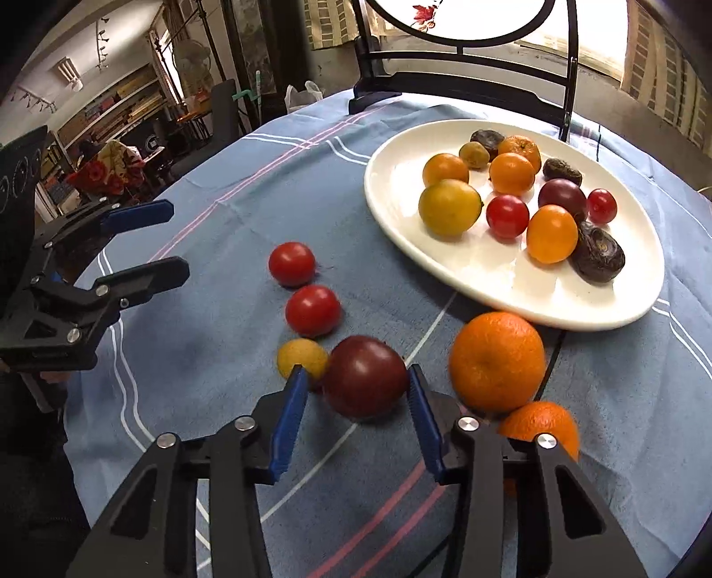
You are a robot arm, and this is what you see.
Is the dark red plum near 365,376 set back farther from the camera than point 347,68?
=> nope
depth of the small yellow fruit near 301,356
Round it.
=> 12 cm
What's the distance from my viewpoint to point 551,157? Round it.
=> 21 cm
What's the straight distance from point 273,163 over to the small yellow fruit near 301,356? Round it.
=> 28 cm
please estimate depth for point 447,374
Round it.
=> 13 cm
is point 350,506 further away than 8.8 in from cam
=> nope
